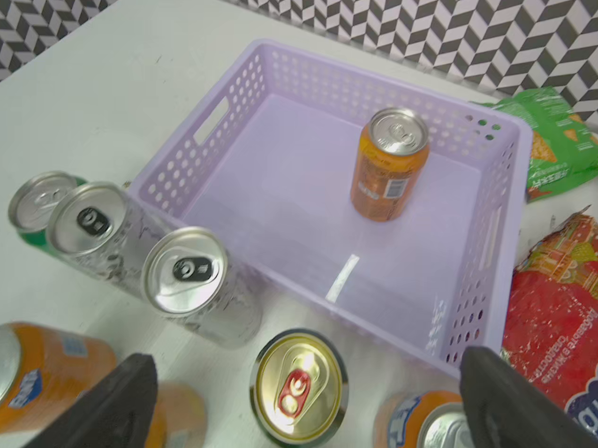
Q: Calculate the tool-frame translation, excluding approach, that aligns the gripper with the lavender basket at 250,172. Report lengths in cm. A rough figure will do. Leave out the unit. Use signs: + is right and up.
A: [-5, -8]
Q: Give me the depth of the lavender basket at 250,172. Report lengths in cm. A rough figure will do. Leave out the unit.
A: 41
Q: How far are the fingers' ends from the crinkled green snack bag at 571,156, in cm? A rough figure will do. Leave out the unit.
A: 44
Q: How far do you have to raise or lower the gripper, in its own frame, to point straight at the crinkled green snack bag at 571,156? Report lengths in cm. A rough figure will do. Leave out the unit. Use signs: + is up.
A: -6
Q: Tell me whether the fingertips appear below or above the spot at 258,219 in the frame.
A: below
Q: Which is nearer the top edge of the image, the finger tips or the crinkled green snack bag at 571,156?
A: the crinkled green snack bag at 571,156
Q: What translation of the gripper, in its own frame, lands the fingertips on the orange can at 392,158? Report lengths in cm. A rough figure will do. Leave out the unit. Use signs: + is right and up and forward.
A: [9, -2, 20]
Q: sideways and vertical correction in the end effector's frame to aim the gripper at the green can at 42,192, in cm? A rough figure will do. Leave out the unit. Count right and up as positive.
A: [-21, -4]
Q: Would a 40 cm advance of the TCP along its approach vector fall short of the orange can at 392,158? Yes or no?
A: no
